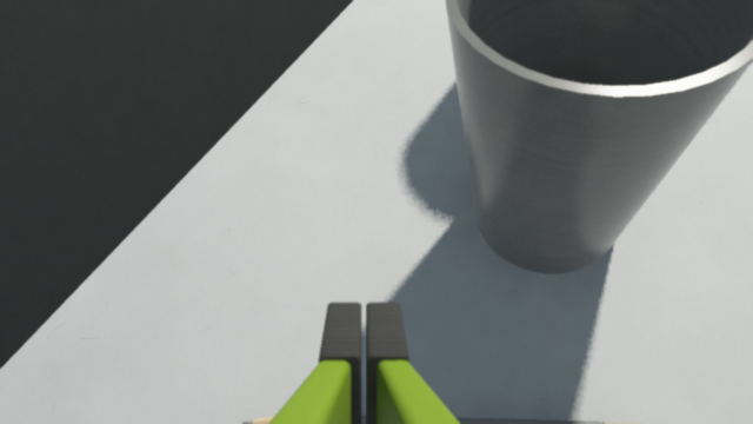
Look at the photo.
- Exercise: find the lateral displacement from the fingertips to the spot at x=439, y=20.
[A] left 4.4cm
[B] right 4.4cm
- B
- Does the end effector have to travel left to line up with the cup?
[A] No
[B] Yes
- A
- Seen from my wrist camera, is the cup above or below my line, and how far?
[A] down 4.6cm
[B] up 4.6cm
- B
